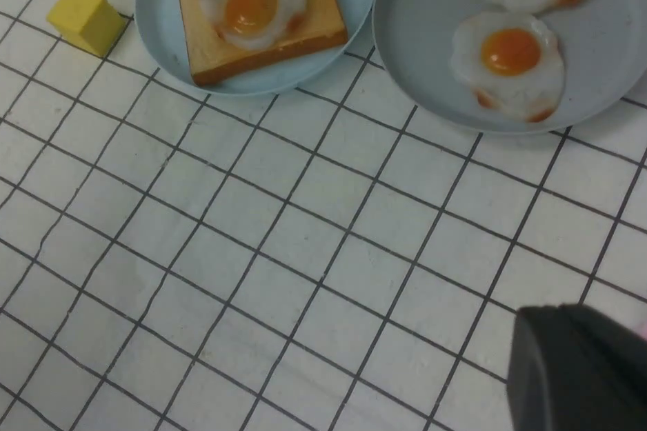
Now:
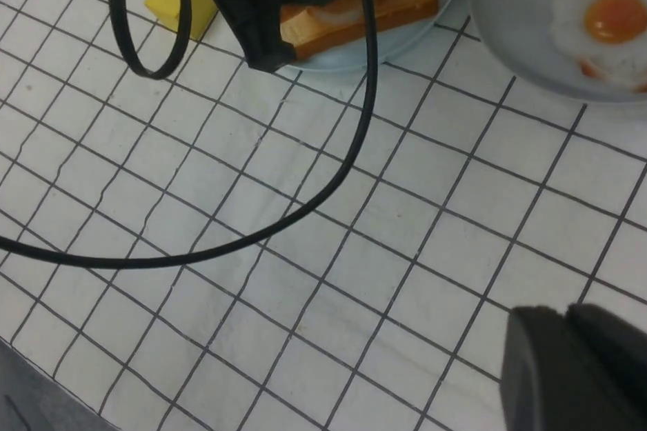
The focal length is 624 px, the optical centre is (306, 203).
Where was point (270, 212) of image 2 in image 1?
[176, 235]
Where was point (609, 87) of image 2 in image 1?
[503, 117]
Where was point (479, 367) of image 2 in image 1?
[381, 388]
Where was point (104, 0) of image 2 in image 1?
[5, 13]
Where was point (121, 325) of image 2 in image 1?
[13, 353]
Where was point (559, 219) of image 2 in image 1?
[457, 242]
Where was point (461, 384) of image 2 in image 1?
[364, 406]
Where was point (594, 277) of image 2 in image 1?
[489, 298]
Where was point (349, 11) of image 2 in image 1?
[262, 37]
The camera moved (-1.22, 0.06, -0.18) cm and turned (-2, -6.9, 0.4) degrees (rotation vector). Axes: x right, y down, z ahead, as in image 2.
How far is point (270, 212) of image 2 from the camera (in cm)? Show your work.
Match in image 1: (176, 235)
Lens distortion: small
With the camera's turn undone = (176, 235) rotated by (2, 6.9, -0.4) degrees = (253, 213)
Shift in x = 253 - 270 = -17 px
Pixels from centre = 253 - 306 = -53 px
Depth = (focal length * move right - pixels from centre * move ahead) / shift = (624 * (-1.22) - (-53) * (-0.18)) / (-17) = (-761.28 - 9.54) / (-17) = -770.82 / (-17) = 45.3 cm
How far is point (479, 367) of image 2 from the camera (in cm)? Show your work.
Match in image 1: (381, 388)
Lens distortion: small
With the camera's turn undone = (381, 388) rotated by (2, 6.9, -0.4) degrees = (459, 368)
Shift in x = 459 - 479 = -20 px
Pixels from centre = 459 - 306 = 153 px
Depth = (focal length * move right - pixels from centre * move ahead) / shift = (624 * (-1.22) - 153 * (-0.18)) / (-20) = (-761.28 - (-27.54)) / (-20) = -733.74 / (-20) = 36.7 cm
